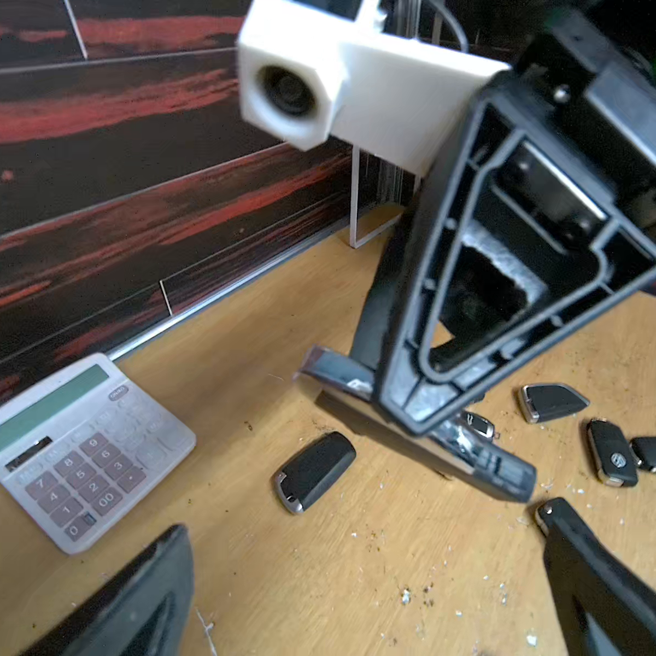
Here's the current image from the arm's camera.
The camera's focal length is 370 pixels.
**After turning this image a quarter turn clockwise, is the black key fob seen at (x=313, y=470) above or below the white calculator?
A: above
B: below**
B

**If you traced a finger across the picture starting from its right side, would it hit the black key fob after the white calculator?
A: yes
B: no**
B

